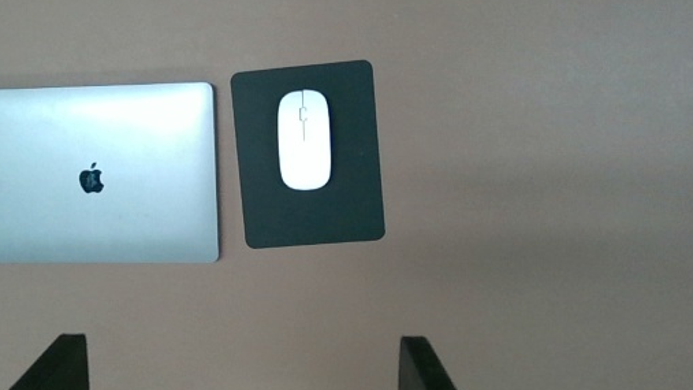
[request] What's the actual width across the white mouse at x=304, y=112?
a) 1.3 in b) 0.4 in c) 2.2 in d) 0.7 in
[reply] c) 2.2 in
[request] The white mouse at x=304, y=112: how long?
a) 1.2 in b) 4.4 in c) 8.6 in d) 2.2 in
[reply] b) 4.4 in
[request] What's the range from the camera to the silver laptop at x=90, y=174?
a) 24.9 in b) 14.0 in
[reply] a) 24.9 in
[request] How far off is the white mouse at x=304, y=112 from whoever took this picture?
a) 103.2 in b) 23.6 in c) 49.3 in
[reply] b) 23.6 in
